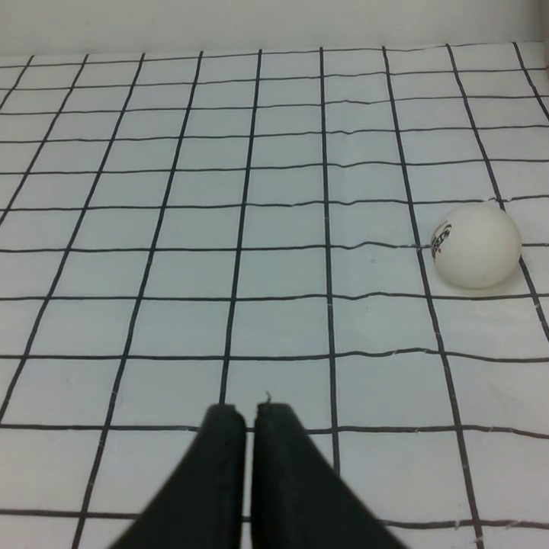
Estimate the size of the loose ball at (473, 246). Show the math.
Real span ~ 4.0 cm
Edge pixels: (432, 258), (520, 234)
Apparent span = sqrt((520 - 432)**2 + (258 - 234)**2) = 91 px
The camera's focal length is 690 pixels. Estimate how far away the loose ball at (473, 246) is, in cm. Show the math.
Distance = focal length * real span / apparent span = 690 * 4.0 / 91 = 30.3 cm
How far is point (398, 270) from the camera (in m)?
0.344
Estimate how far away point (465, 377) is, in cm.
29.2
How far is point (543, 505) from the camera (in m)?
0.248
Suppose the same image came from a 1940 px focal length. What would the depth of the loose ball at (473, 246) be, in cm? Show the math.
Distance = focal length * real span / apparent span = 1940 * 4.0 / 91 = 85.3 cm
